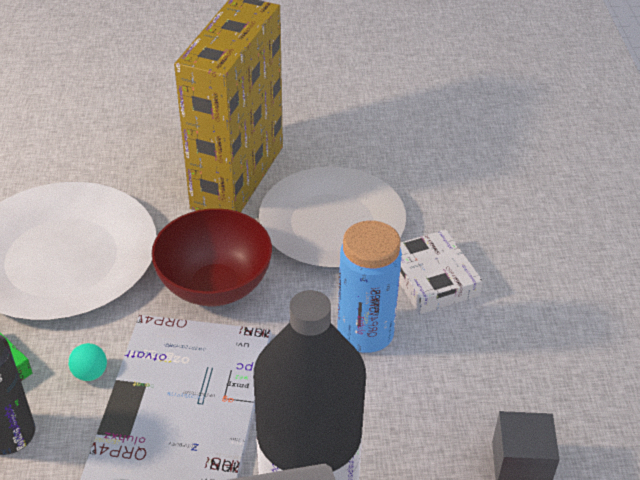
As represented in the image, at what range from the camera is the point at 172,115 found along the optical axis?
1.378m

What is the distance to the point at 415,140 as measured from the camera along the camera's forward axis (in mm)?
1345

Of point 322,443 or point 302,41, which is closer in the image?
point 322,443

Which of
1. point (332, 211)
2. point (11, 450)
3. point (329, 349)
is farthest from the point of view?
point (332, 211)

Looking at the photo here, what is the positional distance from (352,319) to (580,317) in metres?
0.273

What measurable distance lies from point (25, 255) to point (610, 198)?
0.731m

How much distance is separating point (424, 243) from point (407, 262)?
3.8cm

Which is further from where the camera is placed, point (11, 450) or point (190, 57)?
point (190, 57)

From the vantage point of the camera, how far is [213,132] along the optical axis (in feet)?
3.728

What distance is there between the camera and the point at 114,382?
41.24 inches

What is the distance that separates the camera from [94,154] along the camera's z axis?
4.316 feet

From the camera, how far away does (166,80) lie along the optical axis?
1437mm

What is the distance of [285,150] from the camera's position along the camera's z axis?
1326 millimetres

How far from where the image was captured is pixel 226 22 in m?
1.147

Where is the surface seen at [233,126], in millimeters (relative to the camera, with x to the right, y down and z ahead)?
(-99, -130, 1135)

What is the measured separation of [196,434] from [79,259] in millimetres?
297

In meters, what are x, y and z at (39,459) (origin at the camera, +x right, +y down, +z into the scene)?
(-0.278, 0.217, 0.979)
